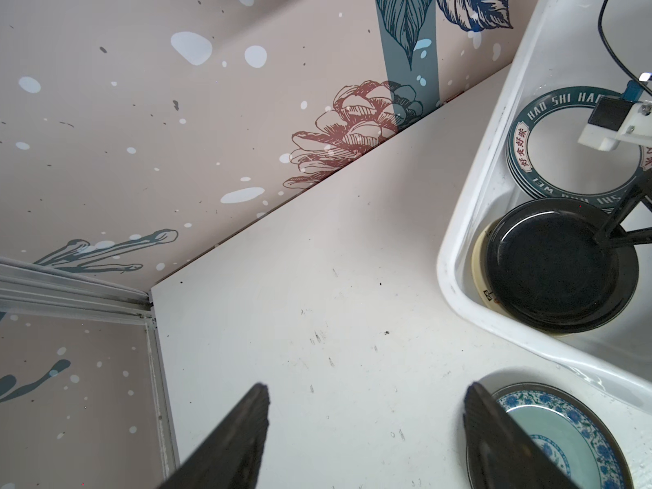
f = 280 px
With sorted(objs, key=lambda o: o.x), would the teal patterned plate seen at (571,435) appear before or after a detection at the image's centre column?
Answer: After.
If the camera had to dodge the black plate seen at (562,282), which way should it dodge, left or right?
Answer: Left.
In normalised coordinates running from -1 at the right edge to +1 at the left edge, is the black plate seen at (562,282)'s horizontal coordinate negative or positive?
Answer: Negative.
